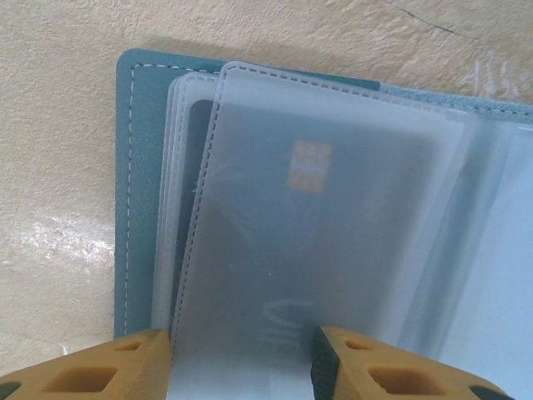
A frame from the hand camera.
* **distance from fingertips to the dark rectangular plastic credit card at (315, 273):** 2.7 centimeters
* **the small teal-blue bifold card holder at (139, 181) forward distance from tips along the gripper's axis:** 1.4 centimeters
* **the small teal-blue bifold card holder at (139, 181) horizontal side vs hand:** left
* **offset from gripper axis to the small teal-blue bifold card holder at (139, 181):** 2.6 centimeters to the left and 4.0 centimeters up
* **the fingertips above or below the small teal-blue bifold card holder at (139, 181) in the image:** below
